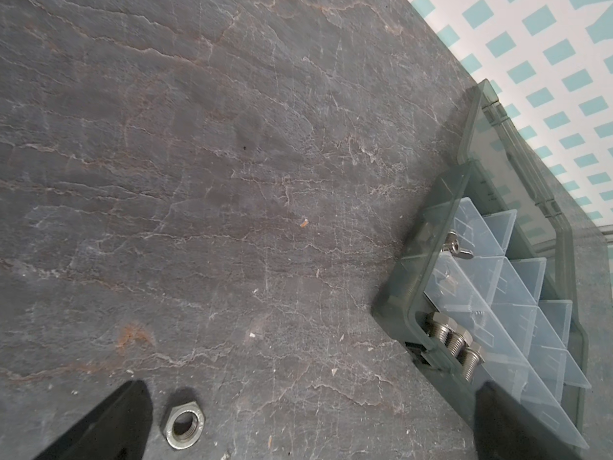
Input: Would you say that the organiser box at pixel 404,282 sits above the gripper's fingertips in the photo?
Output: yes
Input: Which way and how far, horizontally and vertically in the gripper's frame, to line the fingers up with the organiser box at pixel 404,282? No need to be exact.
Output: 9 cm right, 9 cm down
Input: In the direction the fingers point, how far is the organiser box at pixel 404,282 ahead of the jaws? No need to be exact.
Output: 17 cm
